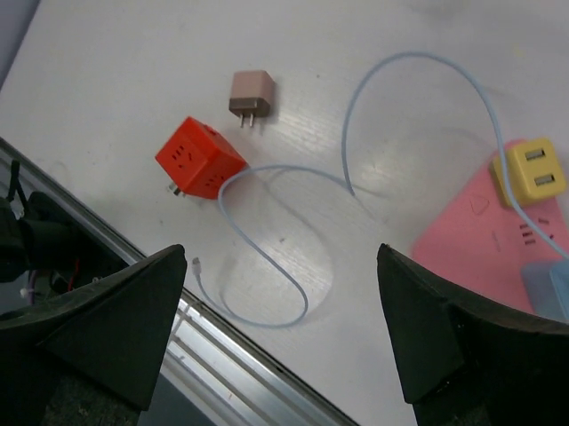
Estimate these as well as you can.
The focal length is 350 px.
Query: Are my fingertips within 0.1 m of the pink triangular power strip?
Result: No.
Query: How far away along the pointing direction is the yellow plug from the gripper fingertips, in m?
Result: 0.090 m.
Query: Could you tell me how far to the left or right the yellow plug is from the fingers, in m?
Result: 0.167 m right.
